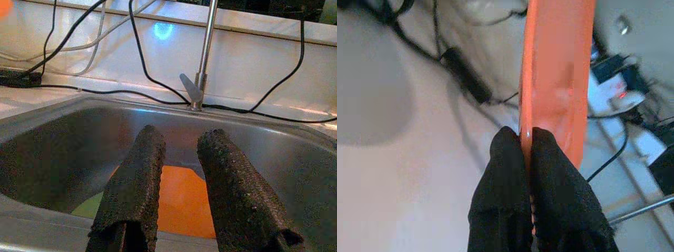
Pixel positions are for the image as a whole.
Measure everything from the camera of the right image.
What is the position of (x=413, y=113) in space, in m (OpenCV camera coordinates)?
(-0.107, -0.015, 0.260)

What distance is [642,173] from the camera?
1.694ft

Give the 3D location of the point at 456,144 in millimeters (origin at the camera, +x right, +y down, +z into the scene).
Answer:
(-68, 27, 319)

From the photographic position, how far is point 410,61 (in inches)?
12.58

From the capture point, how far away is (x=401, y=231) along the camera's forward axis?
168 millimetres

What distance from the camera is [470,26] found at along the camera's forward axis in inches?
18.69

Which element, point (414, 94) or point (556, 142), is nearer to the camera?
point (556, 142)

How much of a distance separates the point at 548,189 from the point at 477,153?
30.5cm

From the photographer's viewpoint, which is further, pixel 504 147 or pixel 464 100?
pixel 464 100

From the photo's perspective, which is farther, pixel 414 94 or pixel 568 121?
pixel 414 94

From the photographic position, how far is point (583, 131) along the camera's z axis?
25.4 centimetres

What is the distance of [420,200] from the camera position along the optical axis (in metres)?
0.201

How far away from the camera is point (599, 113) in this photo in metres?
0.488

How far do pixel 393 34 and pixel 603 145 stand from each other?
465 mm

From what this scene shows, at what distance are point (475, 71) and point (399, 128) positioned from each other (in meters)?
0.265

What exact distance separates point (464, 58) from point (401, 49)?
0.458ft

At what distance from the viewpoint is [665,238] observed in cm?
58.1
